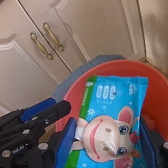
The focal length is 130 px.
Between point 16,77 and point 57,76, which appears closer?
point 16,77

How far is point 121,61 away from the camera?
0.256 meters

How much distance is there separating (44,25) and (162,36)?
0.486 m

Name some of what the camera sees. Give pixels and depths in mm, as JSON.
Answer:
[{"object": "packet", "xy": [112, 116], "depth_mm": 110}]

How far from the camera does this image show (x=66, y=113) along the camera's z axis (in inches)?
6.13

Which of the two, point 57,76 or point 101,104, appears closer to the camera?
point 101,104

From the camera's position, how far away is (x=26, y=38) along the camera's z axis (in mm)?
395

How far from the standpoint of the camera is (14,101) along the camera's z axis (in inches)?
20.32

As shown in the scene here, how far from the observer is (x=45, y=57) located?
0.471 metres

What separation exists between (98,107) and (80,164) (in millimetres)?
53

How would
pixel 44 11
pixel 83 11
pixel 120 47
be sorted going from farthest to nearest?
pixel 120 47 > pixel 83 11 > pixel 44 11

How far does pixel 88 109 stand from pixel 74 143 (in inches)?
1.31

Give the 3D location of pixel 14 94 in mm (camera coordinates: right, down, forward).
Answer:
(-293, 40, 496)

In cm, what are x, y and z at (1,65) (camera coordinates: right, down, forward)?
(-29.6, -6.6, 40.1)

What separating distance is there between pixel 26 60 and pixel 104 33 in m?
0.324

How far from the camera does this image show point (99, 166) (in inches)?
3.50

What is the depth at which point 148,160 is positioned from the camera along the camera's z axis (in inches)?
2.76

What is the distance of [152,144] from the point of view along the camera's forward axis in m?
0.073
